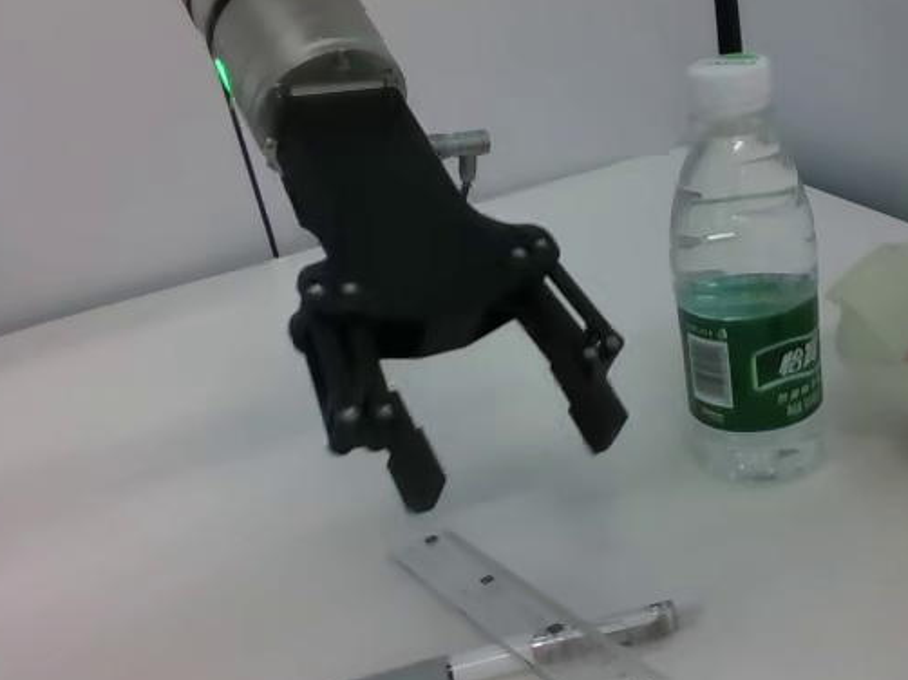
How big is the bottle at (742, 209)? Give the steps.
True span ≈ 17.7 cm
Edges: (736, 57), (753, 479)
Apparent span = √((753 − 736)² + (479 − 57)²) = 422 px
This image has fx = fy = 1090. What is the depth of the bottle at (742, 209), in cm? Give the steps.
Distance from the camera = focal length × true span / apparent span = 1090 × 17.7 / 422 = 45.7 cm
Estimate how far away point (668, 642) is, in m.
0.40
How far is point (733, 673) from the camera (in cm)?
37.7
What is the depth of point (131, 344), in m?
0.73
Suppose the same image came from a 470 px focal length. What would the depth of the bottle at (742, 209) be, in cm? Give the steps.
Distance from the camera = focal length × true span / apparent span = 470 × 17.7 / 422 = 19.7 cm
